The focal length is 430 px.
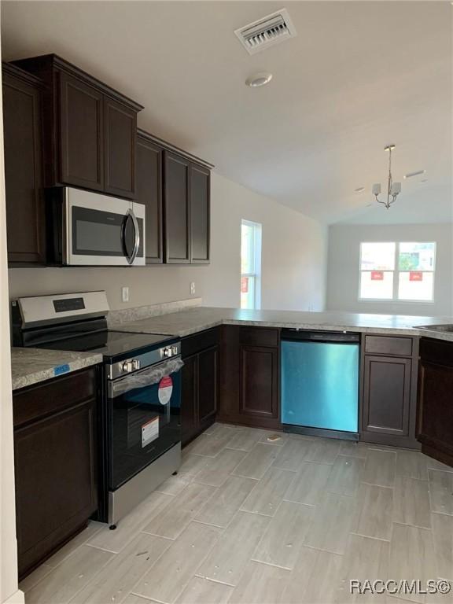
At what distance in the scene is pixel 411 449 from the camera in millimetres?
3189

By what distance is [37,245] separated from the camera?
2.14 metres

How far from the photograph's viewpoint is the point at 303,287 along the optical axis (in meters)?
9.20

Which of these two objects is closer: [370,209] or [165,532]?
[165,532]

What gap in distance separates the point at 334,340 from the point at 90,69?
2.40 metres

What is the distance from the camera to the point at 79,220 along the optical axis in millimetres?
2252

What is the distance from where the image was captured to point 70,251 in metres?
2.20

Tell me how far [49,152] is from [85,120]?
0.30m

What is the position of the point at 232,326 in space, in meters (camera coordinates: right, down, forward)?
(0.05, 0.21, 3.59)

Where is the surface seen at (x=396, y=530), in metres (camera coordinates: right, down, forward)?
(0.87, 1.17, 2.22)

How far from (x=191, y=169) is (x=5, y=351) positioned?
2478 mm

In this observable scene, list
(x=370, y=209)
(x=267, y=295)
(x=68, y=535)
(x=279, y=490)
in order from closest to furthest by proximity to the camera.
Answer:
1. (x=68, y=535)
2. (x=279, y=490)
3. (x=267, y=295)
4. (x=370, y=209)

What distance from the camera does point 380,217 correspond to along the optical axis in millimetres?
10938

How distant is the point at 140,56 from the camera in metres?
2.38

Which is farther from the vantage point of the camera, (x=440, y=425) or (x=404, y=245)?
(x=404, y=245)

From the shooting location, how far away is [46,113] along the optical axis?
2115mm

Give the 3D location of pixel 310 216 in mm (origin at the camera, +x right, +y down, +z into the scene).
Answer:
(1810, -1844, 9359)

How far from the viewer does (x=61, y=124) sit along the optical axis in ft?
7.02

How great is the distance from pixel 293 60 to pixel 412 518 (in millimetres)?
2782

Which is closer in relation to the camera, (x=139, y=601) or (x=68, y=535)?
(x=139, y=601)

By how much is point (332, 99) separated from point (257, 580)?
3346mm

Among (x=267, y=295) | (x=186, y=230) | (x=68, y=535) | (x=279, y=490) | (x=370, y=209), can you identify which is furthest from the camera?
(x=370, y=209)

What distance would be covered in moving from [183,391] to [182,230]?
1.32m
